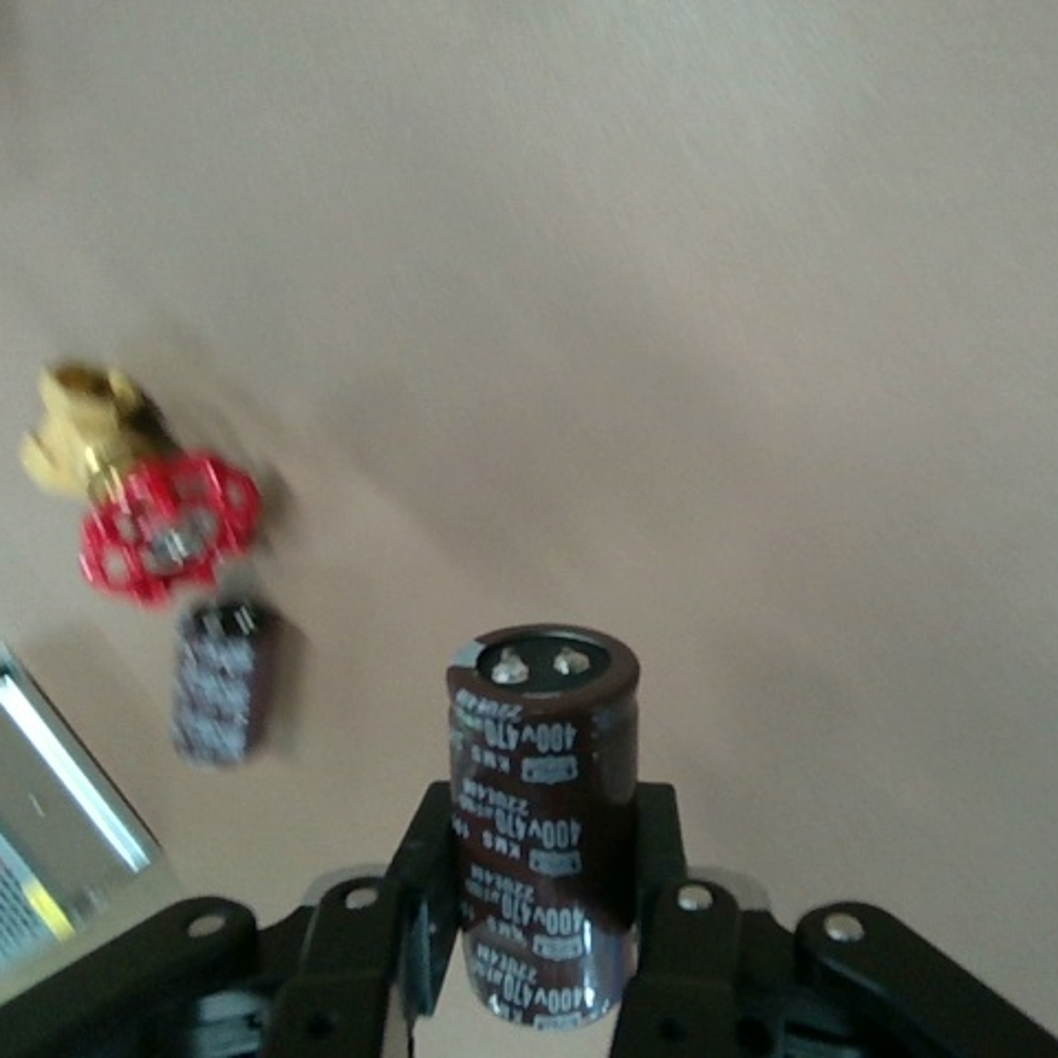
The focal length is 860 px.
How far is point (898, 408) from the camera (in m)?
0.207
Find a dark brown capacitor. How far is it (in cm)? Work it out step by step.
Location: (541, 816)
Edges: (452, 826), (633, 826)
Size in pixels = 633 − 452 = 181 px
Actual size ≈ 2.9 cm
Distance from the camera = focal length × actual size ÷ size in pixels = 860 × 2.9 ÷ 181 = 13.8 cm
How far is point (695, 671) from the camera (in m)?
0.242
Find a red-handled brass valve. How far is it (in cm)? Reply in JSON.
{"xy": [157, 519], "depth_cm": 22.9}
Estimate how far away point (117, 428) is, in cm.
25.5
